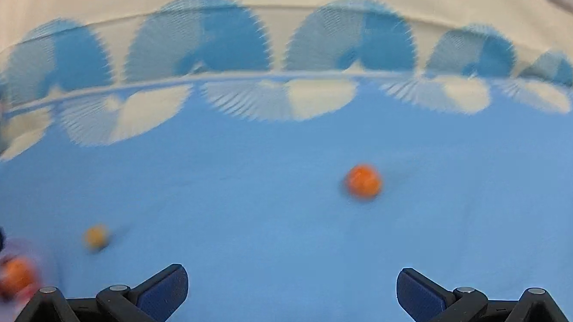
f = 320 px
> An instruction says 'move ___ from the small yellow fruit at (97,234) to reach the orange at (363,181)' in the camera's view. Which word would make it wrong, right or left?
left
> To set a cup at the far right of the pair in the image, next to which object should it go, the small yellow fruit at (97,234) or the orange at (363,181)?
the orange
